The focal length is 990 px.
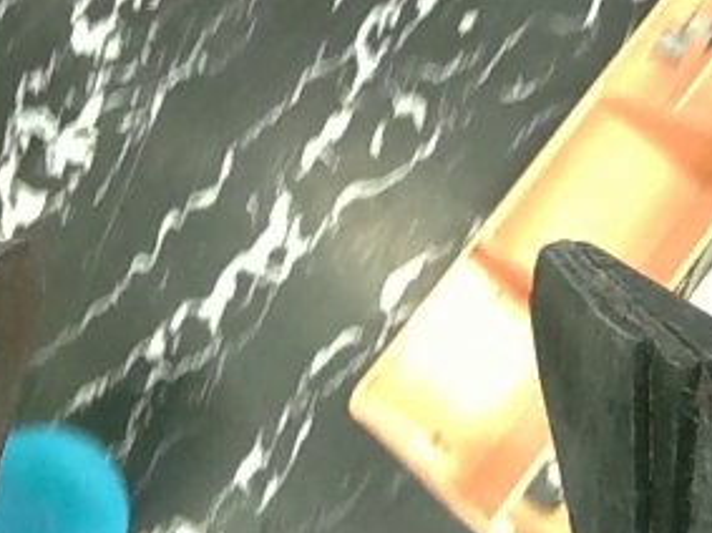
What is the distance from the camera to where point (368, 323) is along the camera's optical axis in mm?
435

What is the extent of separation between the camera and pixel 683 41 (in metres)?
0.426

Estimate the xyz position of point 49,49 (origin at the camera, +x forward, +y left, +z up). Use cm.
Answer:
(44.7, 14.3, 10.1)

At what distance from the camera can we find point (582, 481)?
0.130 m

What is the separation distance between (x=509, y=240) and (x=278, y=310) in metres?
0.105

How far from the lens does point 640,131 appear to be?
1.341 feet

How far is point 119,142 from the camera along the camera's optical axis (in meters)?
0.443

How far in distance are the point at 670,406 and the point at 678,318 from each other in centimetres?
1.4

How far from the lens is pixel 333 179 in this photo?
439mm

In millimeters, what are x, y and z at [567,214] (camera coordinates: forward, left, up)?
(414, -88, 22)

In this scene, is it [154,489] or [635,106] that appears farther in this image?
[154,489]

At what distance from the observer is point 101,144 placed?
44.3 cm

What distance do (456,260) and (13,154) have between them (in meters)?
0.205

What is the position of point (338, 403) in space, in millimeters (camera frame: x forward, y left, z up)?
(432, 8, -57)

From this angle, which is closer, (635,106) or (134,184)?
(635,106)

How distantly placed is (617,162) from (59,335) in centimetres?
25.2

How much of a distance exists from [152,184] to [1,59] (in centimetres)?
9.5

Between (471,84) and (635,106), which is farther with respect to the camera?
(471,84)

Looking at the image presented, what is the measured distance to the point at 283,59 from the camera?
44.4 centimetres

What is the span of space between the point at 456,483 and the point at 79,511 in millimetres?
159

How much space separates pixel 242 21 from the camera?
44.6 cm
